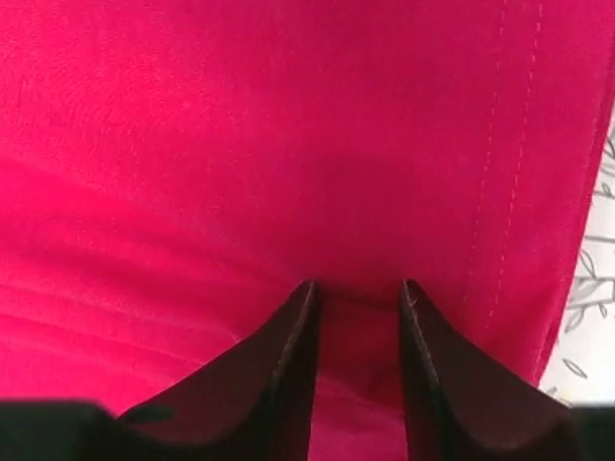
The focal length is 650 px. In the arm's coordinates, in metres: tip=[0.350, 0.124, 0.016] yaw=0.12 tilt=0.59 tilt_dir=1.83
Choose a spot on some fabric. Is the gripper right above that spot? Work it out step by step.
Fabric: pixel (154, 92)
Spot straight below the gripper: (357, 295)
Error right in the picture ≈ -0.043 m
Error up in the picture ≈ 0.046 m
Picture right, in the arm's axes = (cos(yaw), sin(yaw)) = (cos(0.12), sin(0.12)) = (0.993, 0.120)
Picture up, in the arm's axes = (-sin(yaw), cos(yaw)) = (-0.120, 0.993)
Move = error right · picture right + error up · picture up = -0.043 · (0.993, 0.120) + 0.046 · (-0.120, 0.993) = (-0.048, 0.041) m
New position = tip + move = (0.350, 0.124) + (-0.048, 0.041) = (0.302, 0.165) m
Distance to move = √((-0.048)² + 0.041²) = 0.063 m
Lined up (within 0.02 m)? 0.063 ≥ 0.02, so no
